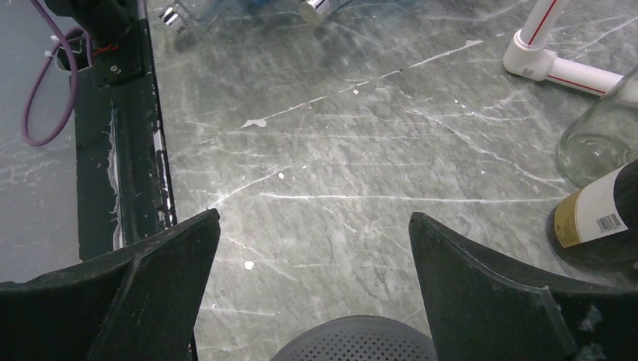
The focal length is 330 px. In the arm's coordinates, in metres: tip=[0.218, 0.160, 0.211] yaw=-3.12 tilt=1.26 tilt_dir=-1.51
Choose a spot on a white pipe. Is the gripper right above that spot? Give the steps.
White pipe: pixel (594, 80)
Where the gripper would land: (345, 271)
Gap right in the image ≈ 0.276 m
Gap up in the image ≈ 0.193 m
Image right, in the arm's axes = (cos(yaw), sin(yaw)) = (cos(-3.12), sin(-3.12)) = (-1.000, -0.022)
Image up, in the arm's axes = (-sin(yaw), cos(yaw)) = (0.022, -1.000)
Move = gap right · image right + gap up · image up = 0.276 · (-1.000, -0.022) + 0.193 · (0.022, -1.000) = (-0.272, -0.199) m
New position = tip + move = (0.218, 0.160) + (-0.272, -0.199) = (-0.054, -0.039) m
Length of the move = √((-0.272)² + (-0.199)²) = 0.337 m
Lined up (within 0.02 m)? 0.337 ≥ 0.02, so no
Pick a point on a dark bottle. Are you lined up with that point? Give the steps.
Dark bottle: pixel (592, 222)
Where the gripper would land: (345, 271)
Gap right in the image ≈ 0.200 m
Gap up in the image ≈ 0.026 m
Image right, in the arm's axes = (cos(yaw), sin(yaw)) = (cos(-3.12), sin(-3.12)) = (-1.000, -0.022)
Image up, in the arm's axes = (-sin(yaw), cos(yaw)) = (0.022, -1.000)
Move = gap right · image right + gap up · image up = 0.200 · (-1.000, -0.022) + 0.026 · (0.022, -1.000) = (-0.199, -0.030) m
New position = tip + move = (0.218, 0.160) + (-0.199, -0.030) = (0.019, 0.130) m
Length of the move = √((-0.199)² + (-0.030)²) = 0.201 m
Lined up (within 0.02 m)? 0.201 ≥ 0.02, so no
